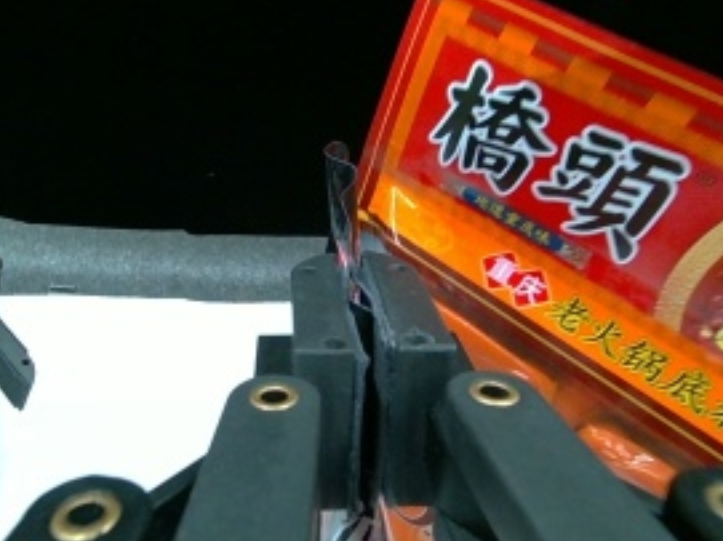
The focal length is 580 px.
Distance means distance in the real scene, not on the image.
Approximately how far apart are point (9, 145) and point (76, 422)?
2.705 ft

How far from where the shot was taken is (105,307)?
375mm

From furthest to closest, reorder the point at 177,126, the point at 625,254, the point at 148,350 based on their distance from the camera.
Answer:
the point at 177,126
the point at 148,350
the point at 625,254

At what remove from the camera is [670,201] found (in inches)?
5.92

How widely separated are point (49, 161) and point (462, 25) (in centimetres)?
100.3

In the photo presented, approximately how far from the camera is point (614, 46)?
0.14m

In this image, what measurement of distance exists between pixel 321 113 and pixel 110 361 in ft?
2.53

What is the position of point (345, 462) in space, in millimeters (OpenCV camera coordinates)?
(-2, 26, 80)

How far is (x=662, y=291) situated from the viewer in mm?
163

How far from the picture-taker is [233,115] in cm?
99.5

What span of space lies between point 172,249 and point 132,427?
0.79 m

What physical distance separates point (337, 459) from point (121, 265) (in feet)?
3.33

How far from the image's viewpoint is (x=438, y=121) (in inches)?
6.87

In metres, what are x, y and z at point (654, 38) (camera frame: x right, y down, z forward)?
(0.527, -0.421, 1.098)

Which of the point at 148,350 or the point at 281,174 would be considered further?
the point at 281,174

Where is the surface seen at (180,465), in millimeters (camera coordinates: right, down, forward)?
(-98, 105, 304)

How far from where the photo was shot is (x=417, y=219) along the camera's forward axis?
0.20m

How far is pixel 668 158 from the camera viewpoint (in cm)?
14.6

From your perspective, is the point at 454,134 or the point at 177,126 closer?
the point at 454,134

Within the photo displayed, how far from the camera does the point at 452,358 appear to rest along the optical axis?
0.08 meters

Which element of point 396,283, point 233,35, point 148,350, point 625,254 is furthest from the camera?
point 233,35

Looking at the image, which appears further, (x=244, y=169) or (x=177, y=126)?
(x=244, y=169)

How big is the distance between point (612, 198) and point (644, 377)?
0.174 ft
